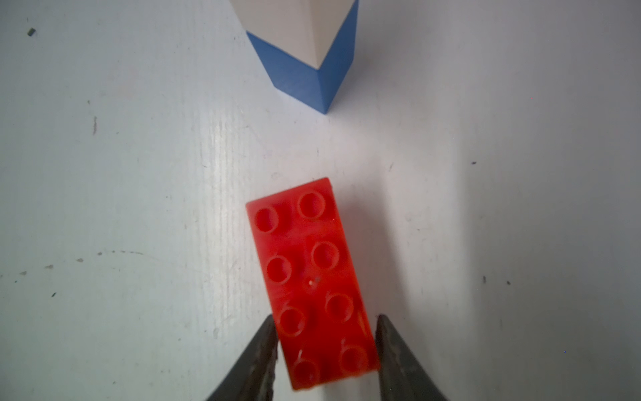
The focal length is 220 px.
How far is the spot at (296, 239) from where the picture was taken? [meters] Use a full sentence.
The spot at (296, 239) appears at a camera distance of 0.08 meters.
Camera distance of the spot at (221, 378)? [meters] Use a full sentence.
In camera coordinates, the spot at (221, 378) has a depth of 0.12 meters.
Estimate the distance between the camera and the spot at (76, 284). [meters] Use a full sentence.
The depth of the spot at (76, 284) is 0.12 meters.
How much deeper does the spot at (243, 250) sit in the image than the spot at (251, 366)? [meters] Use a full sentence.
The depth offset of the spot at (243, 250) relative to the spot at (251, 366) is 0.05 meters.
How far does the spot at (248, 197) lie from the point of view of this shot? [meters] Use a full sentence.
The image puts the spot at (248, 197) at a depth of 0.12 meters.
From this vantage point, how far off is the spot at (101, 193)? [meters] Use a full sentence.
Measured from the camera, the spot at (101, 193) is 0.12 meters away.
